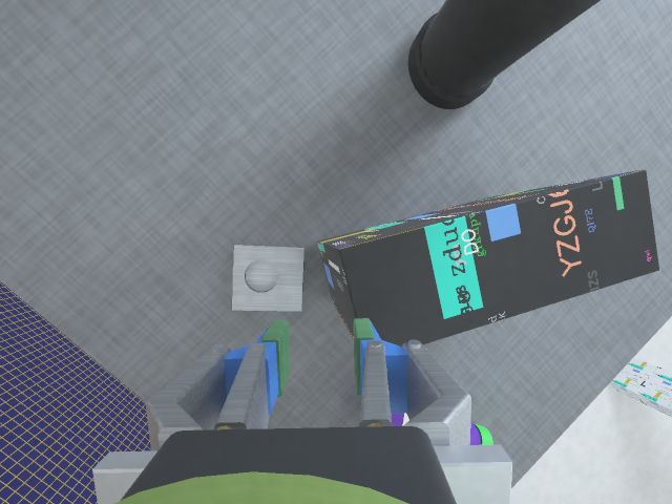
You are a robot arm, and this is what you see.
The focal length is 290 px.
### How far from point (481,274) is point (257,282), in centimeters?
about 20.5 centimeters

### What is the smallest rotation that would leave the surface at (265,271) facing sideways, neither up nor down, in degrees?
about 90°

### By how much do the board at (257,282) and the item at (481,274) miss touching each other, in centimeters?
about 1.4 centimeters

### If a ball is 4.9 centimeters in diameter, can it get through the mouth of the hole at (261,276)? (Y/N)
N

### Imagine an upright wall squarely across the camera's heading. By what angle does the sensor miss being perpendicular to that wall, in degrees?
about 9°

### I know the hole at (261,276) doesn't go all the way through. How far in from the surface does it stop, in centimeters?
about 0.6 centimeters

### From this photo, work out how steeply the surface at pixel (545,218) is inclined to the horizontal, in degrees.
about 0°

